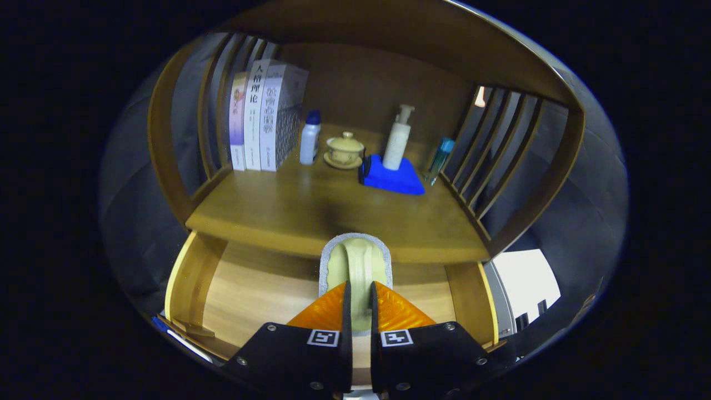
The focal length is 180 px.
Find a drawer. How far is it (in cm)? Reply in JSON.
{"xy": [250, 289], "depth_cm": 24.0}
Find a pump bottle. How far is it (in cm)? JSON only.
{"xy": [397, 139], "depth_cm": 36.5}
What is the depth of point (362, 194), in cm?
33.4
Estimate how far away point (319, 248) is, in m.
0.224
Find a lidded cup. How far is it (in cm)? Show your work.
Position in the image: (345, 149)
Opposite edges: (326, 146), (363, 154)
Span in the image = sqrt((363 - 326)**2 + (154 - 146)**2) = 38 px
Physical span ~ 7.8 cm
Depth = focal length * physical span / span in the image = 180 * 7.8 / 38 = 36.9 cm
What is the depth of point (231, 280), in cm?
23.8
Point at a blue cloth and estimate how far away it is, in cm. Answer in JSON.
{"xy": [395, 178], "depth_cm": 37.1}
